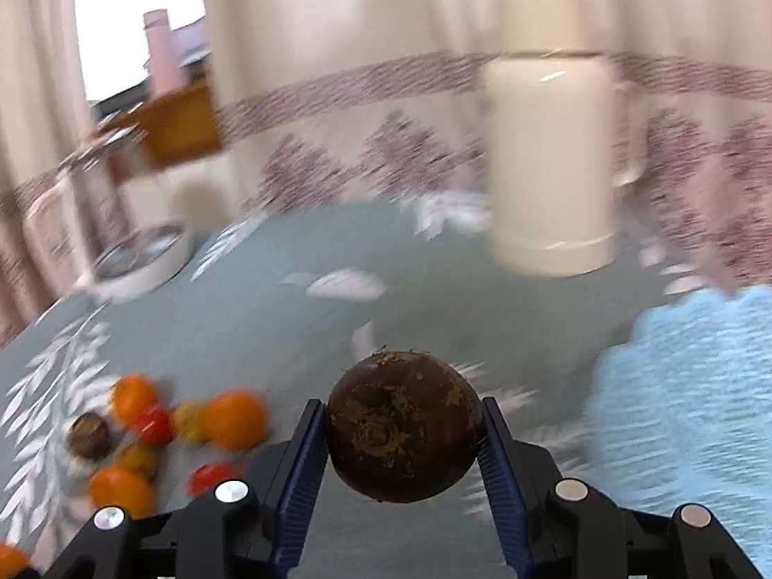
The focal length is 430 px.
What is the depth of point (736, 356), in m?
0.193
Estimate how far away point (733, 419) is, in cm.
18.3
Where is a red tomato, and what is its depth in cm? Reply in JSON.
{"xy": [152, 426], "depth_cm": 23.3}
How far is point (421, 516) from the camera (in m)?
0.184
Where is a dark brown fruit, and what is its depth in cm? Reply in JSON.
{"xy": [407, 429], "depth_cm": 10.0}
